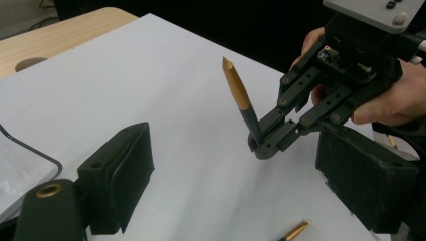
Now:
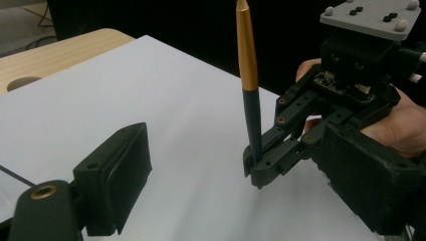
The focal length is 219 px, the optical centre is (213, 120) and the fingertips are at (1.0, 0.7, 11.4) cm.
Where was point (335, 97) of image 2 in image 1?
[337, 75]
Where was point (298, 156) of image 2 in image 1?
[297, 135]
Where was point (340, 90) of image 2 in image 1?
[342, 69]
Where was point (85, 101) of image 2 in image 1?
[92, 81]
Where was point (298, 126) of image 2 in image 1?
[302, 101]
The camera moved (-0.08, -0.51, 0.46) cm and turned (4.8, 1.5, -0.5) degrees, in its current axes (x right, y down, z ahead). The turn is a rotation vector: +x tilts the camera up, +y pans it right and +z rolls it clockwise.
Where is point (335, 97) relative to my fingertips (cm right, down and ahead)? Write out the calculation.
In image 1: (337, 75)
Lens distortion: small
With the camera's turn undone = (337, 75) rotated by (-4.8, -1.5, 0.5) degrees = (328, 95)
Parallax in x = 328 - 335 = -7 px, too small to triangulate
Estimated depth ≈ 17.2 cm
Right of the camera = (x - centre x) × depth / focal length = (335 - 213) × 17.2 / 219 = 9.6 cm
Down from the camera = (y - centre y) × depth / focal length = (97 - 120) × 17.2 / 219 = -1.8 cm
From the fingertips = (right, down, depth) - fingertips = (9.6, -1.8, 17.2) - (1.0, 0.7, 11.4) = (8.6, -2.5, 5.8) cm
If I closed now, would that point be between the fingertips? no
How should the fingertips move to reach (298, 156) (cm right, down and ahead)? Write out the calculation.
In image 1: (297, 135)
Lens distortion: small
With the camera's turn undone = (297, 135) rotated by (-4.8, -1.5, 0.5) degrees = (291, 154)
Parallax in x = 291 - 298 = -7 px, too small to triangulate
Estimated depth ≈ 15.5 cm
Right of the camera = (x - centre x) × depth / focal length = (298 - 213) × 15.5 / 219 = 6.0 cm
Down from the camera = (y - centre y) × depth / focal length = (156 - 120) × 15.5 / 219 = 2.5 cm
From the fingertips = (right, down, depth) - fingertips = (6.0, 2.5, 15.5) - (1.0, 0.7, 11.4) = (5.0, 1.8, 4.1) cm
If I closed now, would that point be between the fingertips? no
